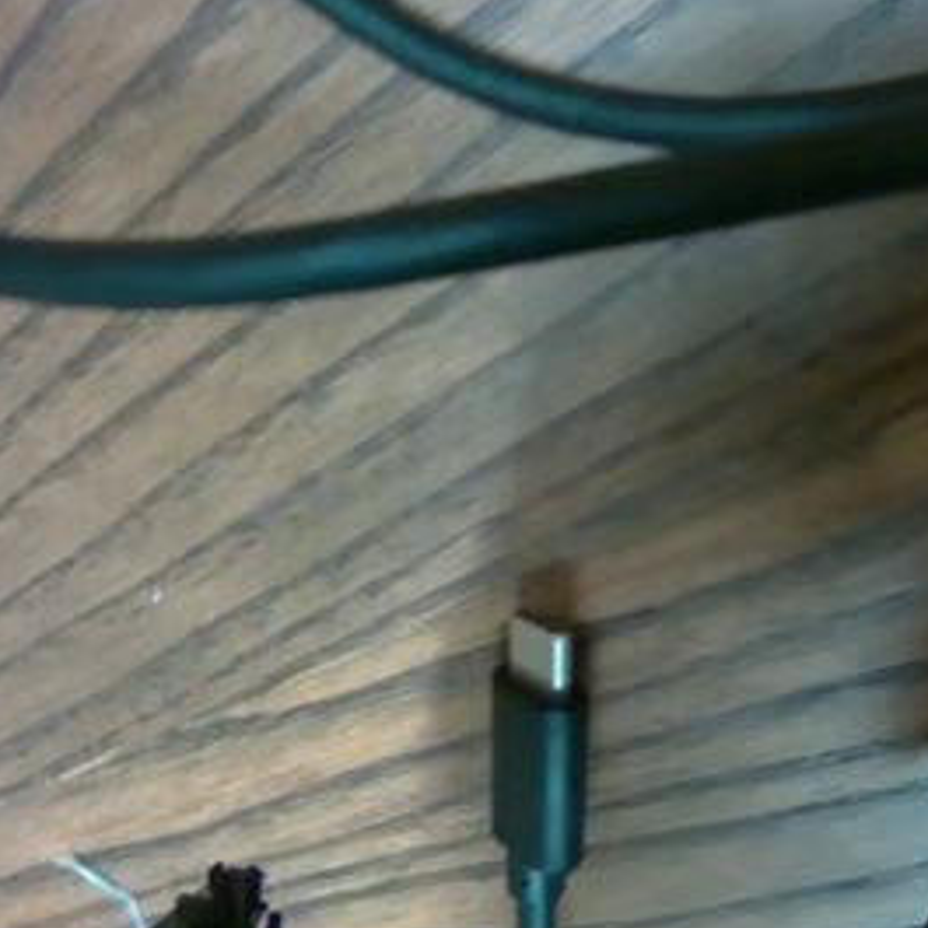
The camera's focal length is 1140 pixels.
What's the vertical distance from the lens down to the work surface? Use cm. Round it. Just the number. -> 10
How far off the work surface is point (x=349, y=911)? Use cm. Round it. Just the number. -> 0
